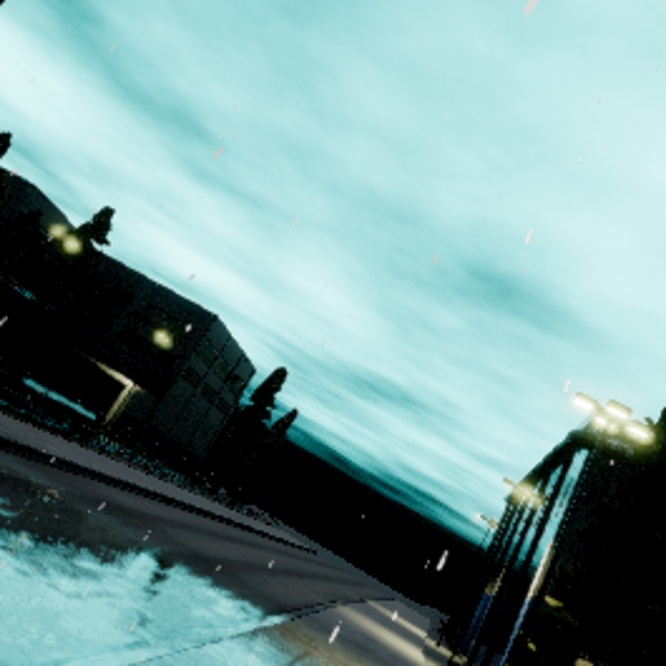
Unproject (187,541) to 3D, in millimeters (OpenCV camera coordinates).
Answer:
(-5782, 7976, 36594)

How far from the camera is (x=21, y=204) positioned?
75.4m

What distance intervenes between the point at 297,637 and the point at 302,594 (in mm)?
19520

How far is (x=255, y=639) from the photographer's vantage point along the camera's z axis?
20838mm

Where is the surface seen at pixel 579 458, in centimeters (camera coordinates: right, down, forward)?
(1632, 759, 5445)

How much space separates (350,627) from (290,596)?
2.97m

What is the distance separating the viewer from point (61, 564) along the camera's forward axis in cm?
1798

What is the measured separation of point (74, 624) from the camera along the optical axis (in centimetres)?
1426

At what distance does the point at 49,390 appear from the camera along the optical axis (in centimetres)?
4446

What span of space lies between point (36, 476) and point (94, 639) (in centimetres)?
1573

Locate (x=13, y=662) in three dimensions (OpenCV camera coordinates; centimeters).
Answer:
(-372, 369, 1109)

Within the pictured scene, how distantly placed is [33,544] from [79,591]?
2270 mm

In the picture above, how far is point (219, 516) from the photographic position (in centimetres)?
6372

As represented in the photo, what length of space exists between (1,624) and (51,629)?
1.24 metres

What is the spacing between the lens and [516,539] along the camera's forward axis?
240 feet

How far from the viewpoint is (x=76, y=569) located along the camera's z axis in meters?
18.4

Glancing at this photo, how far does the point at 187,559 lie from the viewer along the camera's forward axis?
30844mm
